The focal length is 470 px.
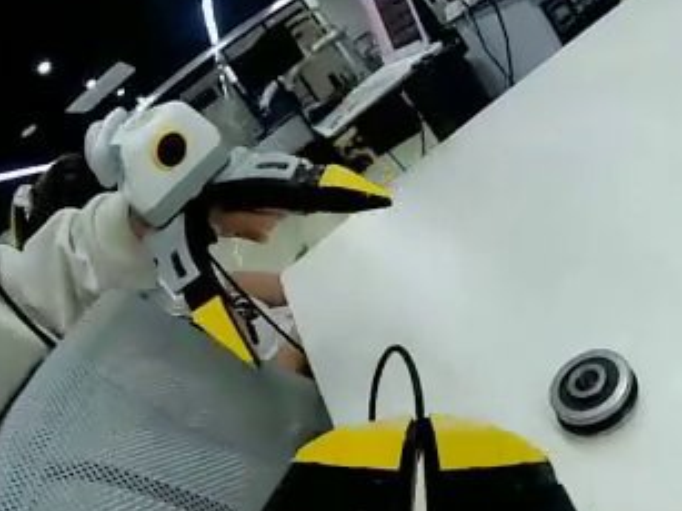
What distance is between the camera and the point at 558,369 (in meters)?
0.24

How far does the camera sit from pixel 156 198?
0.29 m

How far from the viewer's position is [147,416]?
0.886 feet

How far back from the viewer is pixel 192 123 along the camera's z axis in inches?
11.65

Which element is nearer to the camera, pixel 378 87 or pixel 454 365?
pixel 454 365

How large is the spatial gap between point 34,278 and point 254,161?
23.2cm

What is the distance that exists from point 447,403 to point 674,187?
8.58 inches

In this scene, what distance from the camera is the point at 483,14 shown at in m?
2.08

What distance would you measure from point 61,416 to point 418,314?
276mm

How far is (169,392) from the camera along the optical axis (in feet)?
1.00

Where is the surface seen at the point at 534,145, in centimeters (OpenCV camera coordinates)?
(21.3, -12.0, 48.1)

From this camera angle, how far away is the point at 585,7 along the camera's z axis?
1.84m

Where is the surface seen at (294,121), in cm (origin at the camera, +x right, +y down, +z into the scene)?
(-42.6, -116.7, 401.7)

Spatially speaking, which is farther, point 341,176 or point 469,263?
point 469,263

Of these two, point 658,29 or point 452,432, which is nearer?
point 452,432

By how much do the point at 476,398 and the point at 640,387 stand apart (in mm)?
100

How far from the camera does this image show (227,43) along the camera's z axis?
16.520 ft

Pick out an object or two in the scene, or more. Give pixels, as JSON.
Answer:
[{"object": "ring", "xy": [398, 383]}]
